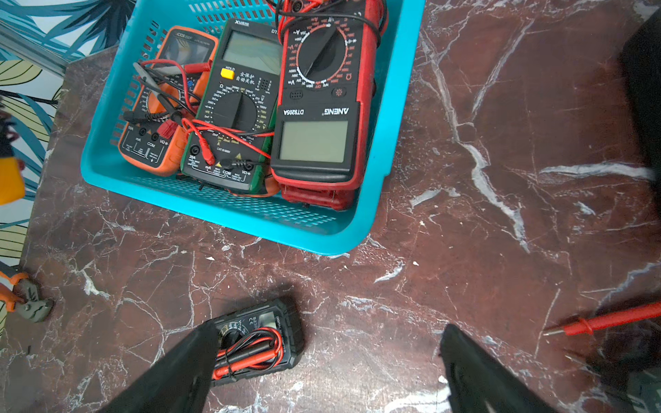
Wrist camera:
If the red probe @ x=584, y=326 is towed to the right on screen, is it being pulled toward the red-cased multimeter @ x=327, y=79?
(A) no (B) yes

A

If the robot turned its wrist camera as little as possible so that the red probe ended up dead centre, would it turn right or left?
(A) right (B) left

A

If a horizontal line swept up the image from its bottom edge, which would it touch first, the red probe or the red-cased multimeter?
(A) the red-cased multimeter (B) the red probe

B

If you slide a card upward over the picture from the bottom, which of the red-cased multimeter or the red probe disappears later?
(A) the red-cased multimeter (B) the red probe

A

